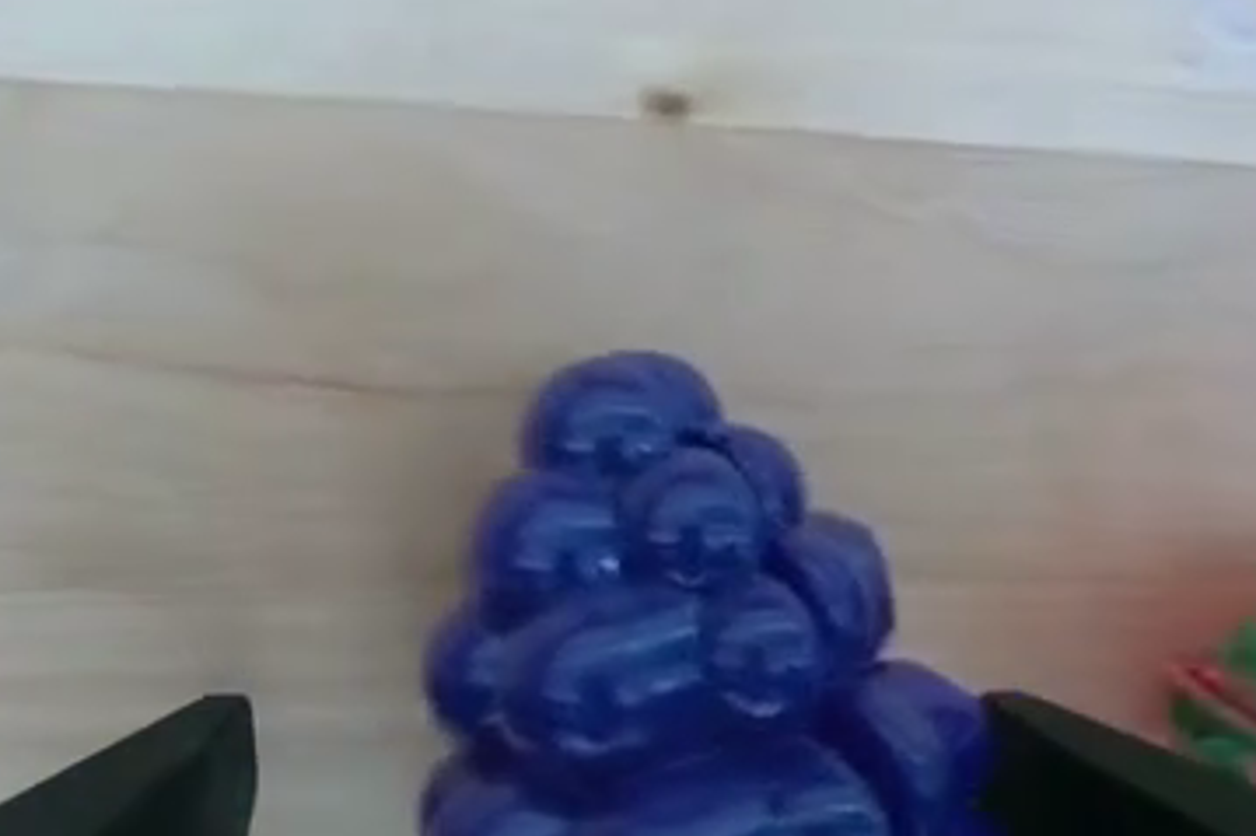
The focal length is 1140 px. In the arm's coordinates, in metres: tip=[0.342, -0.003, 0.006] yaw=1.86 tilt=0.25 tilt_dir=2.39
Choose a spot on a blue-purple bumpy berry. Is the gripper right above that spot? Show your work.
Blue-purple bumpy berry: at (708, 774)
Where the gripper would land: (624, 754)
Gap right in the image ~ 0.000 m
Gap up in the image ~ 0.007 m
Image right, in the arm's axes = (cos(yaw), sin(yaw)) = (cos(1.86), sin(1.86)) = (-0.285, 0.958)
Image up, in the arm's axes = (-sin(yaw), cos(yaw)) = (-0.958, -0.285)
Move = gap right * image right + gap up * image up = 0.000 * (-0.285, 0.958) + 0.007 * (-0.958, -0.285) = (-0.007, -0.002) m
New position = tip + move = (0.342, -0.003) + (-0.007, -0.002) = (0.335, -0.005) m
Length of the move = sqrt((-0.007)**2 + (-0.002)**2) = 0.007 m
Lined up (within 0.02 m)? 0.007 < 0.02, so yes
